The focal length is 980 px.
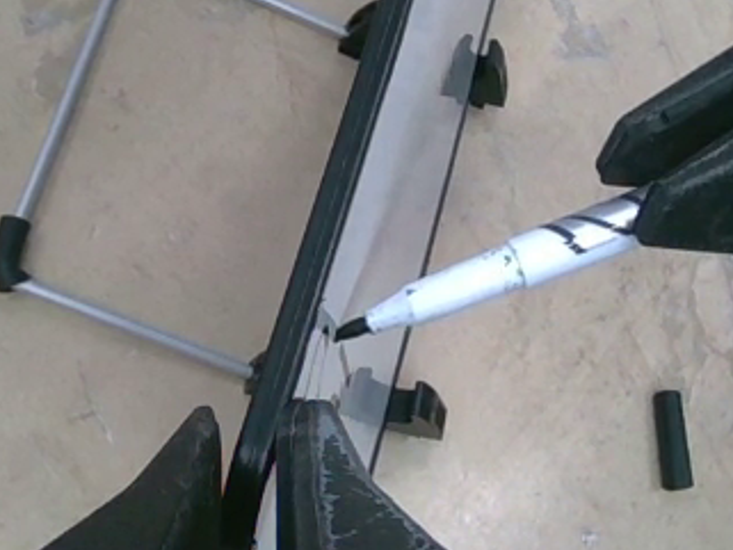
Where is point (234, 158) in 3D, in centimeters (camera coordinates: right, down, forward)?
(-5.2, -4.5, 37.9)

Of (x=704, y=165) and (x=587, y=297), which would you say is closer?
(x=704, y=165)

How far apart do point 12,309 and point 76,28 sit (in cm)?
11.2

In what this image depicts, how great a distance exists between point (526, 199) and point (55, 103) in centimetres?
20.0

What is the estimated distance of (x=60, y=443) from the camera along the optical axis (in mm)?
325

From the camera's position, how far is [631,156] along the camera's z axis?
0.575 feet

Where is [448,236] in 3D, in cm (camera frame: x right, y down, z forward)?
(3.3, -1.6, 40.7)

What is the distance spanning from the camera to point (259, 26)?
399 millimetres

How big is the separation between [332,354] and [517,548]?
0.243 meters

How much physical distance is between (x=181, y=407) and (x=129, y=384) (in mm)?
20

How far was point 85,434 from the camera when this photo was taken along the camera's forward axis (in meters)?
0.329

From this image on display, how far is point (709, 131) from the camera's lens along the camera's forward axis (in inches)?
6.86

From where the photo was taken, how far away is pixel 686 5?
19.71 inches

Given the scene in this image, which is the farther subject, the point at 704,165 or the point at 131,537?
the point at 704,165

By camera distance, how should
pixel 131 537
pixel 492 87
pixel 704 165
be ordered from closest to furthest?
pixel 131 537 < pixel 704 165 < pixel 492 87

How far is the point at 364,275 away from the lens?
0.178 m

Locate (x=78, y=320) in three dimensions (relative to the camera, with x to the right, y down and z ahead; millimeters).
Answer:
(-101, 16, 338)

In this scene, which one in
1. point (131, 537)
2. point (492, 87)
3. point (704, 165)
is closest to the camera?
point (131, 537)

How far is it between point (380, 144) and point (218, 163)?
217 millimetres

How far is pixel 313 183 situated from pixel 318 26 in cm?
7.0

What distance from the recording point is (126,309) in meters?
0.346

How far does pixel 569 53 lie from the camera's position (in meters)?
0.461
